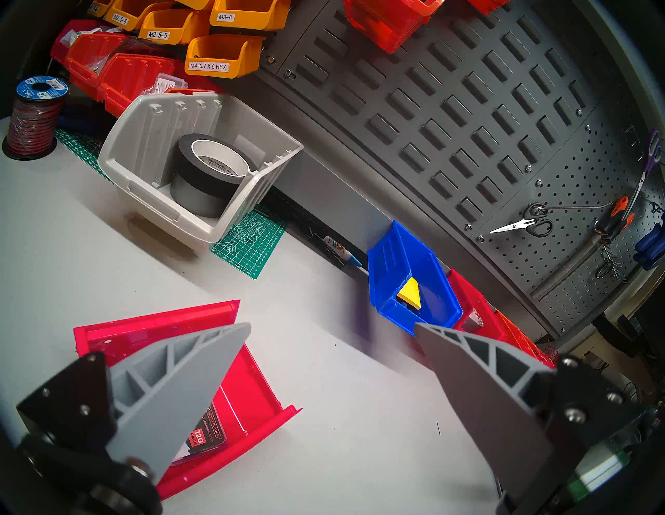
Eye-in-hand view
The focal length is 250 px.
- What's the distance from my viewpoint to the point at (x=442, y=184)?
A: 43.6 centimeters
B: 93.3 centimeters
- A
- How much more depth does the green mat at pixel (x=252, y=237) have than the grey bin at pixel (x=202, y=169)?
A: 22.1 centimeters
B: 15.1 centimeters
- B
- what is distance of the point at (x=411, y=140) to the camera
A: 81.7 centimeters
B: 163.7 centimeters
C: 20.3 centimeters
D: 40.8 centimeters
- D
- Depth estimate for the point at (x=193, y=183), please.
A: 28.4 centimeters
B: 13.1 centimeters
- A
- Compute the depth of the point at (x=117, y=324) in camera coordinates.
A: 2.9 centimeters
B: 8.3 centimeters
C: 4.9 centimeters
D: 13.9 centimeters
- D
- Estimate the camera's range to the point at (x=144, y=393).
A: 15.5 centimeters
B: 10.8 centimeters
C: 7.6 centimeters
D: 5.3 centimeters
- D
